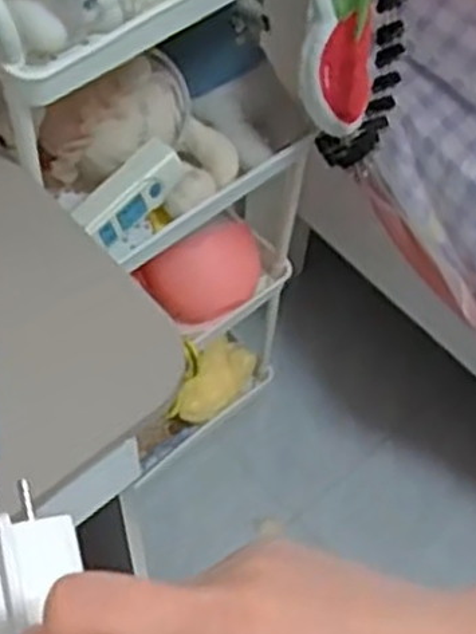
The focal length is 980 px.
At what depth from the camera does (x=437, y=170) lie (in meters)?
1.173

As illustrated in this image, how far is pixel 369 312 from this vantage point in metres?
1.579

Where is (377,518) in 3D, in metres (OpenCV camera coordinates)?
(0.209, 0.301, 1.444)

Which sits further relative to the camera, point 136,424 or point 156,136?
point 156,136

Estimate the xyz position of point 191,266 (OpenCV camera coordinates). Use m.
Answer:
(-0.059, -0.063, 1.246)

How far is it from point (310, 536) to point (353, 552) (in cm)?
7.1

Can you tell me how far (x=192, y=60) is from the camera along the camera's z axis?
99.3 centimetres

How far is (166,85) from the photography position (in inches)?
38.52

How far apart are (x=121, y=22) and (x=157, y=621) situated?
58.7 centimetres

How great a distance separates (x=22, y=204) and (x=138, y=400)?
188 millimetres

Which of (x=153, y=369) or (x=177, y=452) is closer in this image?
(x=153, y=369)

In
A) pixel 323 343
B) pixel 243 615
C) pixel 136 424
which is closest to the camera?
pixel 243 615

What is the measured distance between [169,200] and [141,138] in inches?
2.56

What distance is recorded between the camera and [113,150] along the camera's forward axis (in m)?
0.974

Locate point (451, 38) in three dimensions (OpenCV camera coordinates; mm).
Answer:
(252, -328, 1168)

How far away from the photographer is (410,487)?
1.449 m

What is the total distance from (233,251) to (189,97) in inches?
11.92

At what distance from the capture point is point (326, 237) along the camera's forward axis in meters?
1.516

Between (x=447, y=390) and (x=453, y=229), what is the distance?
42.0 cm

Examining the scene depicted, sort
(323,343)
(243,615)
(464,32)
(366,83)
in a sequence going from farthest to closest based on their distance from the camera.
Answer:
(323,343) → (464,32) → (366,83) → (243,615)

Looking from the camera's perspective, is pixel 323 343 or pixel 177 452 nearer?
pixel 177 452

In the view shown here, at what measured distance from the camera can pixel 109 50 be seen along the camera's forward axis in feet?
2.372

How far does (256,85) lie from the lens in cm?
103.5
